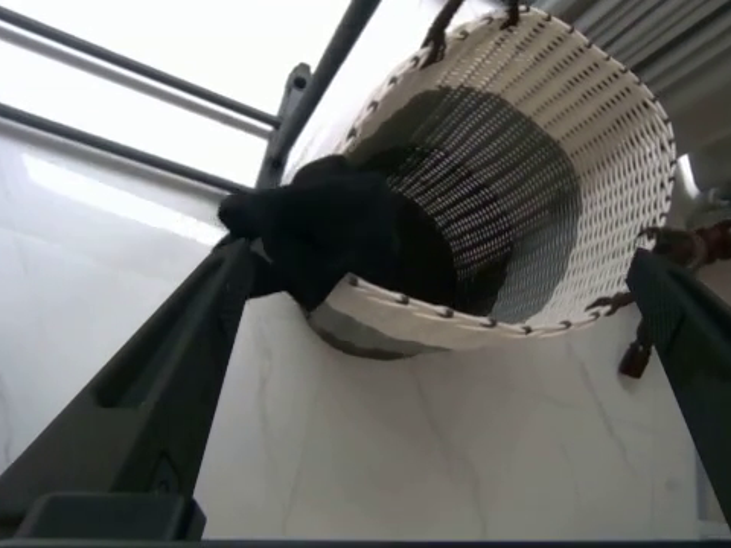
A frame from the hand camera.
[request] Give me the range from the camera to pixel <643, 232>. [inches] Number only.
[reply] 22.2
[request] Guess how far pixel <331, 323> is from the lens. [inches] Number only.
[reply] 25.5
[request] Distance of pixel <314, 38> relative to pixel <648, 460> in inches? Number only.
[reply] 46.2
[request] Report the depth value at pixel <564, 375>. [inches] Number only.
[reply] 40.9
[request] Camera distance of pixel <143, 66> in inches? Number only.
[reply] 31.1
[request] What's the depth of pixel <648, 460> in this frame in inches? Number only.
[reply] 42.9
